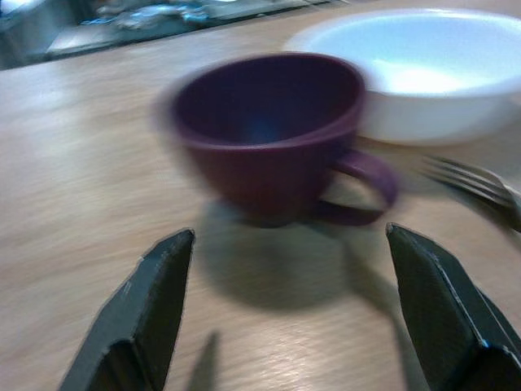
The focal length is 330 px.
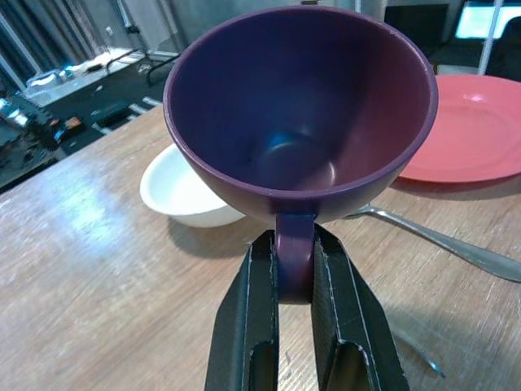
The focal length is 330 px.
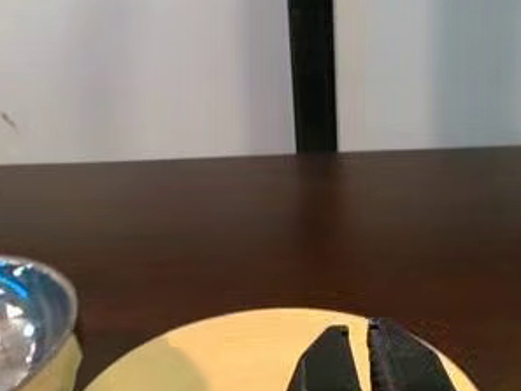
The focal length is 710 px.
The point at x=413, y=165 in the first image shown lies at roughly 188 mm from the camera.
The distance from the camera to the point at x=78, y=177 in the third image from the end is 227 mm.
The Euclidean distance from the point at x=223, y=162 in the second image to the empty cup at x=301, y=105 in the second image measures 48 mm.
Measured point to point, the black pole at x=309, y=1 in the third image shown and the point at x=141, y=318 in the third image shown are 455 mm apart.
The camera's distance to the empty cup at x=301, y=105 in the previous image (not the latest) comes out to 160 mm.
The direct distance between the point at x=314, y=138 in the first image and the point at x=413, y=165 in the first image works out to 99 mm.
